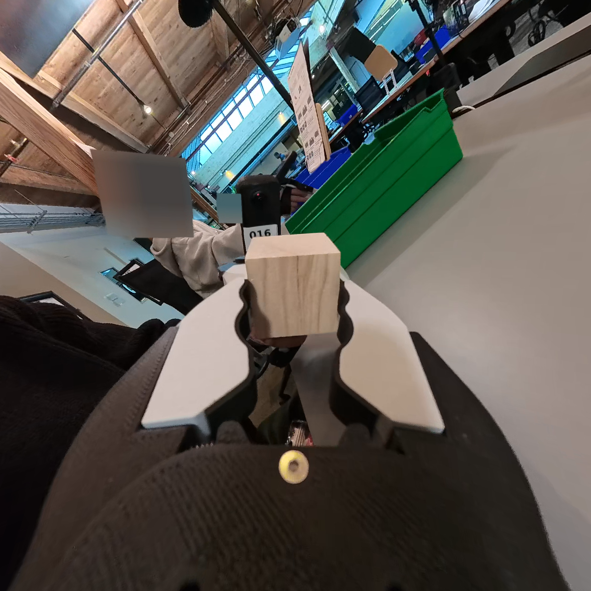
Between the spot at [338, 461] and the wooden ceiling at [112, 80], which is nearer the lens? Reply in plain English. Answer: Of the wooden ceiling at [112, 80] and the spot at [338, 461], the one in front from the camera's view is the spot at [338, 461].
I want to know how far the spot at [144, 114] is from the camera. Reply in plain English. Answer: The spot at [144, 114] sits 4.46 m from the camera.
Which has the lower depth value, the spot at [203, 369] or the spot at [0, 327]? Reply in plain English. Answer: Of the spot at [0, 327] and the spot at [203, 369], the one nearer the lens is the spot at [203, 369].
Is the spot at [455, 199] less than 0.22 m out from the lens? Answer: no
Tell me the distance from the viewpoint to the spot at [79, 307]. Reply in plain English. Answer: Measured from the camera, the spot at [79, 307] is 3.33 m away.
Depth reading at the spot at [2, 210]? Reply in plain English. Answer: In this image, the depth of the spot at [2, 210] is roughly 3.24 m.
How far apart are the spot at [0, 327] and the wooden ceiling at [112, 80] in real space, point to point? Reply in plain English. Answer: In the real scene, the spot at [0, 327] and the wooden ceiling at [112, 80] are separated by 4.94 m, point to point.
